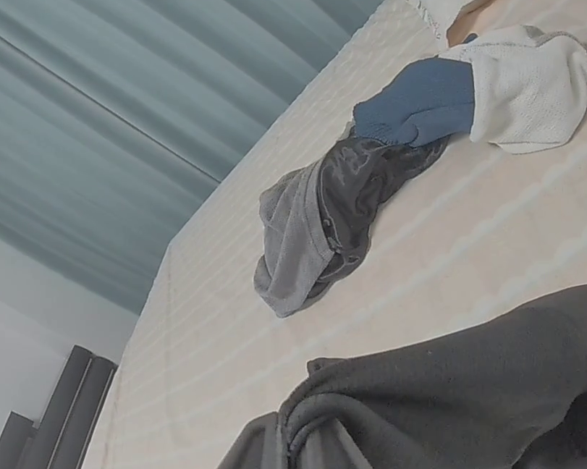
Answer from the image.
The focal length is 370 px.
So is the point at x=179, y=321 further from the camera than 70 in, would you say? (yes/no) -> no
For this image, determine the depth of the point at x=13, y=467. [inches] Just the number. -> 70.9
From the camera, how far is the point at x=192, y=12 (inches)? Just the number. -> 54.1
